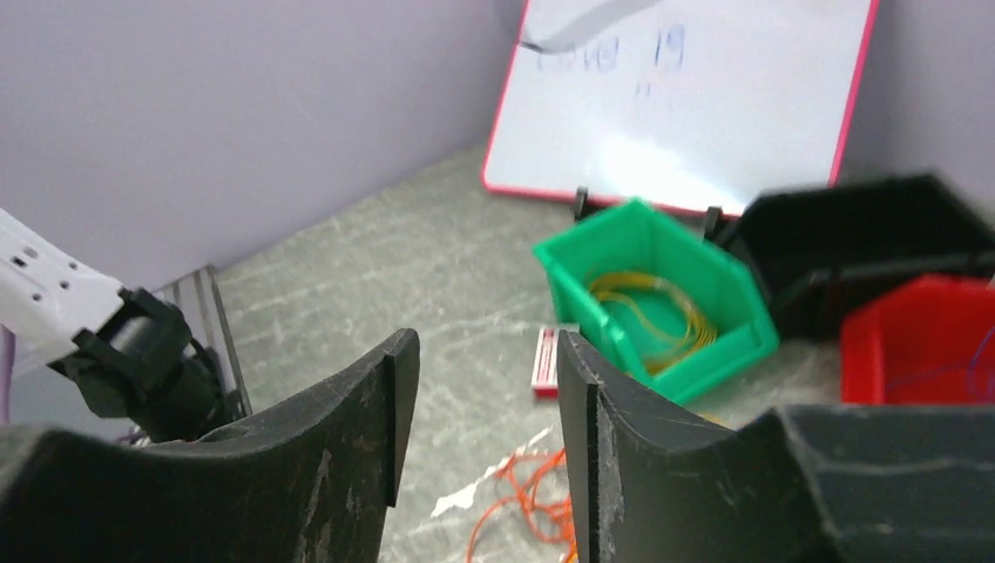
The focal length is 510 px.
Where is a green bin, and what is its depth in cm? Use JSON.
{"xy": [630, 239], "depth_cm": 50.1}
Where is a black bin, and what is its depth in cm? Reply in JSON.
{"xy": [834, 243], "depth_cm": 48.0}
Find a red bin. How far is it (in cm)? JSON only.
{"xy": [916, 339], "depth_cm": 37.5}
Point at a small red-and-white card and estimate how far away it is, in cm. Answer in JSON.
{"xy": [543, 370], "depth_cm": 44.3}
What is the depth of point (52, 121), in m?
0.56
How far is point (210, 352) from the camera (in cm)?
57.1
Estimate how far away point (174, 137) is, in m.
0.62
